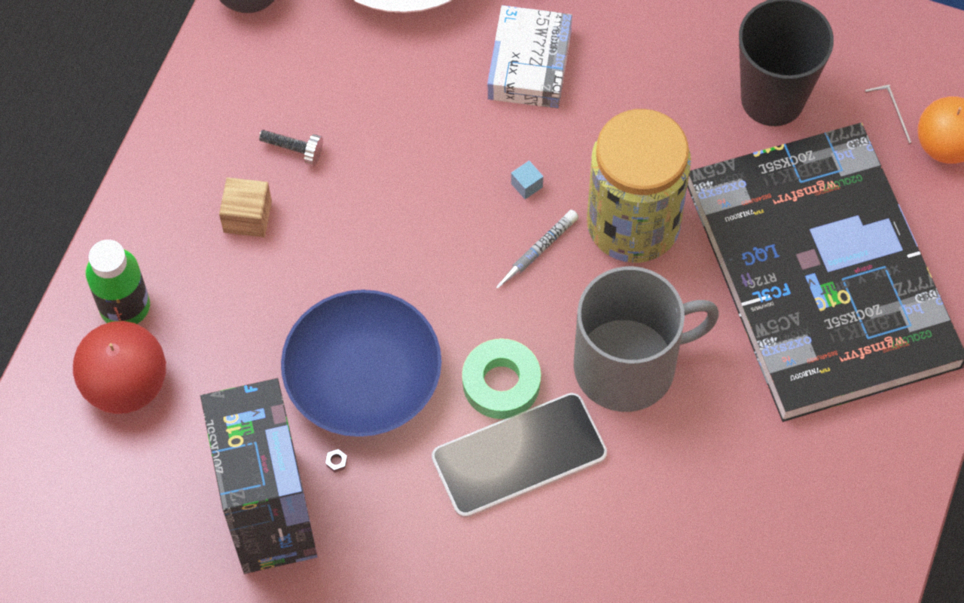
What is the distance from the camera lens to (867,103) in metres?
2.01

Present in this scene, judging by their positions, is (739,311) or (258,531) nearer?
(258,531)

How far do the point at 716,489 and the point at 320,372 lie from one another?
35.8 cm

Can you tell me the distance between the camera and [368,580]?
1810mm

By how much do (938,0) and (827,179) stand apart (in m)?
0.66

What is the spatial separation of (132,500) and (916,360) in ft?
2.25

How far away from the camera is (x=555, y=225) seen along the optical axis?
76.52 inches

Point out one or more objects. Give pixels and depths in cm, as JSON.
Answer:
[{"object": "cup", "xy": [782, 51], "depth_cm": 199.2}, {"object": "box", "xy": [529, 56], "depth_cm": 199.8}]

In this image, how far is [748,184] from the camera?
1.95 meters

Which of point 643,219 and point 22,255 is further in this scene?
point 22,255

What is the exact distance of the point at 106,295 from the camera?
1.85m

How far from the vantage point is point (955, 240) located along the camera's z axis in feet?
6.38

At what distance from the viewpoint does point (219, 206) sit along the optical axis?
6.449ft

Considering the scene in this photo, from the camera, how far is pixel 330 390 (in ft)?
6.17

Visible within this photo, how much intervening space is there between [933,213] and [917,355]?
6.15 inches

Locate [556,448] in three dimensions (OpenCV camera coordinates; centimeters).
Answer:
(6.4, 12.6, 185.2)

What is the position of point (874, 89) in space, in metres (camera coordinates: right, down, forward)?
(0.366, -0.197, 2.011)

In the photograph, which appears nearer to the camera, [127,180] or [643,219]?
[643,219]
